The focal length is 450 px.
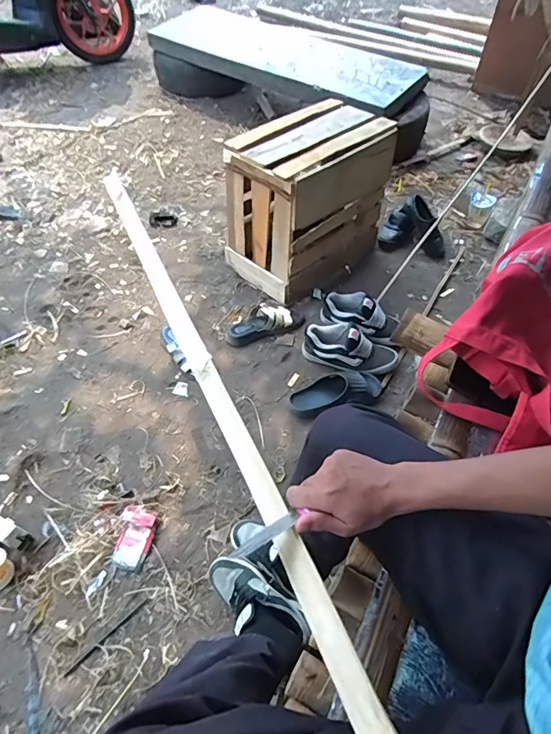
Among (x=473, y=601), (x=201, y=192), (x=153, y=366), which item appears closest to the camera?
(x=473, y=601)

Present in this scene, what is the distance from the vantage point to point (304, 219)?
70.98 inches

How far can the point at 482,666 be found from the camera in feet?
1.44

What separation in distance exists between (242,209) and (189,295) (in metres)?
0.33

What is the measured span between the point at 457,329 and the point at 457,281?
41.54 inches

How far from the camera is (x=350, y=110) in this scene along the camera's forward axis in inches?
56.45

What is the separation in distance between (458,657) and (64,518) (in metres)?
0.91

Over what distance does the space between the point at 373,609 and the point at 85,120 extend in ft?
7.89

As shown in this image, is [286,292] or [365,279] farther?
[365,279]

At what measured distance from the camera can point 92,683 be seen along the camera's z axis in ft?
2.85

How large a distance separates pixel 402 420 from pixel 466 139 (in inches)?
81.28

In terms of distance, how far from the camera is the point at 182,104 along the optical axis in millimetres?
2261

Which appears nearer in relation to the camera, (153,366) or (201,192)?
(153,366)

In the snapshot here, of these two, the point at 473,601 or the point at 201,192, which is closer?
the point at 473,601

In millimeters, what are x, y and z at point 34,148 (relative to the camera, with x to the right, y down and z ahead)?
(-1059, -963, 1985)

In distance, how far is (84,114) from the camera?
217.8 centimetres

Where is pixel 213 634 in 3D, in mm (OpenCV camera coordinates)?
(-126, 540, 912)

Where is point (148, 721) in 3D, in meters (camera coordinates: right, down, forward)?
(-0.126, 0.352, 0.448)

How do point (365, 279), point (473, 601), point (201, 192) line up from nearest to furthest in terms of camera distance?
point (473, 601)
point (365, 279)
point (201, 192)

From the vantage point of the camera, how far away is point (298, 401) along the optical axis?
47.39 inches

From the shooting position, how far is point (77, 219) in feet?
5.72

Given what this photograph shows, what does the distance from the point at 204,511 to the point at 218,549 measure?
0.310 feet

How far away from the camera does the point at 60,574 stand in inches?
39.15
